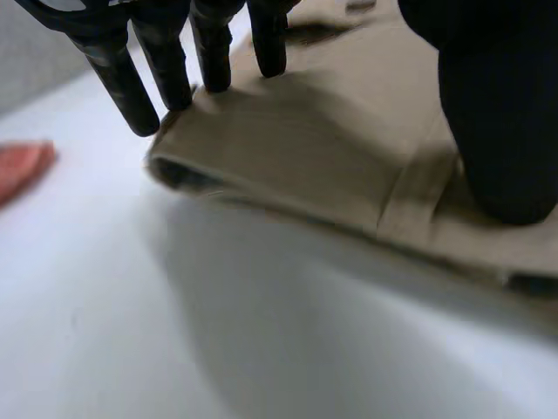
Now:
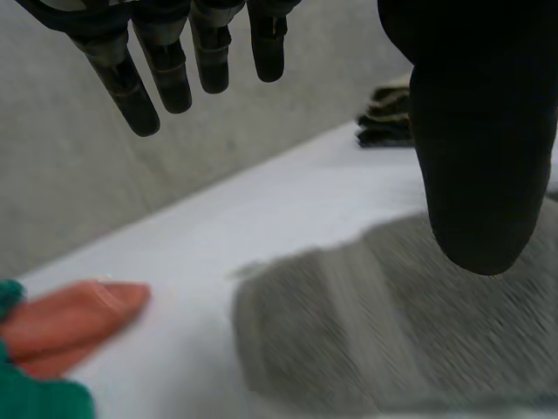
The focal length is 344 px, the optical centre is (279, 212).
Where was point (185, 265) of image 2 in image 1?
[105, 121]
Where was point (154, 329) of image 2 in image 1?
[48, 194]
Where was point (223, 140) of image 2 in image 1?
out of view
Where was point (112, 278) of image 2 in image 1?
[28, 141]
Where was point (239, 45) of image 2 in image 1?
out of view
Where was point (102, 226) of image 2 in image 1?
[32, 86]
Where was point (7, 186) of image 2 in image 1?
out of view
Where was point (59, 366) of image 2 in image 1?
out of view
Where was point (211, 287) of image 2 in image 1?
[124, 143]
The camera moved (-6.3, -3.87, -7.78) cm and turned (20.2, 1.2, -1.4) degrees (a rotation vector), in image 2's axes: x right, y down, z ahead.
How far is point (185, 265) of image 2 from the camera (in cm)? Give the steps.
In image 1: (105, 121)
Lens distortion: small
With the camera's turn undone = (105, 121) rotated by (-20.2, -1.2, 1.4) degrees = (102, 240)
Parallax in x = 102 - 185 = -83 px
Pixels from centre = 102 - 279 = -177 px
Depth = (focal length · move right - pixels from centre · move ahead) / parallax = (344 · (-6.3) - (-177) · (-7.78)) / (-83) = (-2167.2 - 1377.06) / (-83) = -3544.26 / (-83) = 42.7 cm
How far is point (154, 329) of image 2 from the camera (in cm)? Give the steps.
In image 1: (48, 194)
Lens distortion: small
With the camera's turn undone = (48, 194) rotated by (-20.2, -1.2, 1.4) degrees = (26, 313)
Parallax in x = 26 - 154 = -128 px
Pixels from centre = 26 - 279 = -253 px
Depth = (focal length · move right - pixels from centre · move ahead) / parallax = (344 · (-6.3) - (-253) · (-7.78)) / (-128) = (-2167.2 - 1968.34) / (-128) = -4135.54 / (-128) = 32.3 cm
